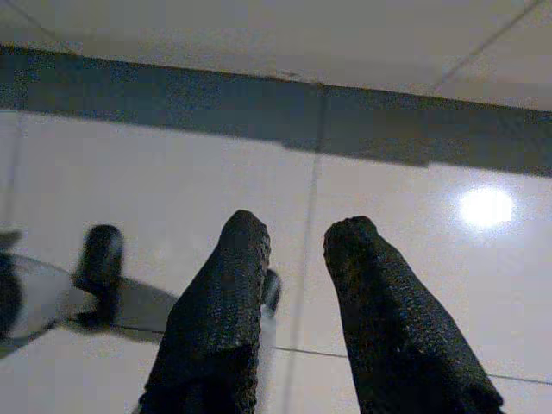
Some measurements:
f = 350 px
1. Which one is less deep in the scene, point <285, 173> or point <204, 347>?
point <204, 347>
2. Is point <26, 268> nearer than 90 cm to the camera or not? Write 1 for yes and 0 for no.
1
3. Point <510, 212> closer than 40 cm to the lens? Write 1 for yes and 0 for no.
0
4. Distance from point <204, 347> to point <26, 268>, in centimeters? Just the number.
41
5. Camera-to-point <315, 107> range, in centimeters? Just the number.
65
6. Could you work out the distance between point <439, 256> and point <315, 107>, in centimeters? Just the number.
37
